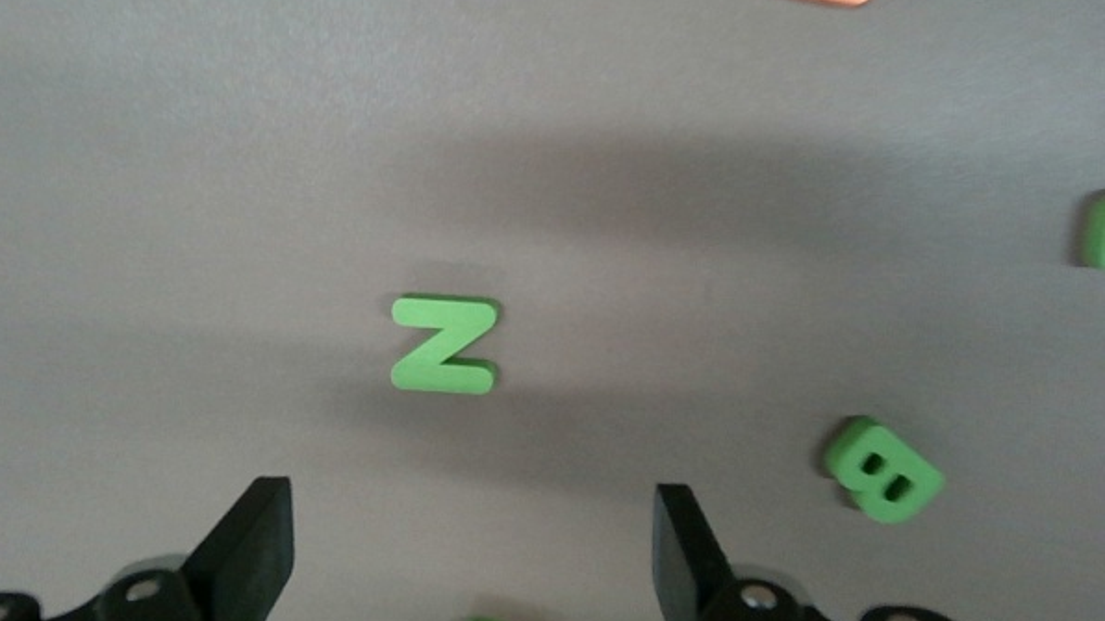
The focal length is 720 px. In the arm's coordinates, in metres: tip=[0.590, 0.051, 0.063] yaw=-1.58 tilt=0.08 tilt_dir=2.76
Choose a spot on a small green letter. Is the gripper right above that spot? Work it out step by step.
Small green letter: pixel (431, 367)
Where the gripper would land: (491, 414)
Gap right in the picture ~ -0.018 m
Gap up in the picture ~ 0.018 m
Picture right, in the arm's axes = (cos(yaw), sin(yaw)) = (cos(-1.58), sin(-1.58)) = (-0.009, -1.000)
Picture up, in the arm's axes = (-sin(yaw), cos(yaw)) = (1.000, -0.009)
Move = gap right * picture right + gap up * picture up = -0.018 * (-0.009, -1.000) + 0.018 * (1.000, -0.009) = (0.018, 0.018) m
New position = tip + move = (0.590, 0.051) + (0.018, 0.018) = (0.608, 0.069) m
Distance to move = sqrt(0.018**2 + 0.018**2) = 0.025 m
Lined up (within 0.02 m)? 0.025 >= 0.02, so no
